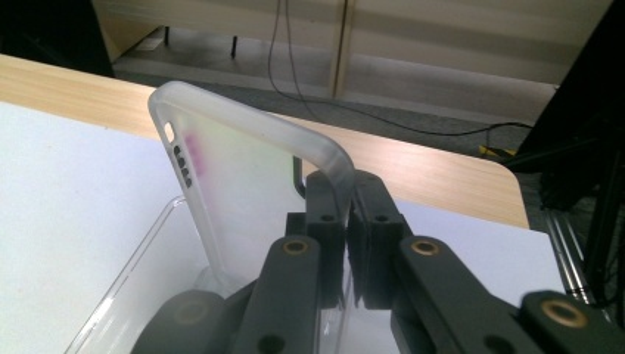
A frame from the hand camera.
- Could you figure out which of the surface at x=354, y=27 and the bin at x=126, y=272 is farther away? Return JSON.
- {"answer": "surface at x=354, y=27"}
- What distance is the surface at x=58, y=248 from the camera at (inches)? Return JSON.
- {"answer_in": 8.7}
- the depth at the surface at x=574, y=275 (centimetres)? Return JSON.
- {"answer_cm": 102.1}
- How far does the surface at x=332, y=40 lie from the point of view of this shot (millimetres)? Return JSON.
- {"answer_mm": 1325}
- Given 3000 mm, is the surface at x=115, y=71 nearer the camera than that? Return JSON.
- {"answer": true}
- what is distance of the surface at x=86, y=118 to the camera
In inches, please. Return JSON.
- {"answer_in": 13.8}
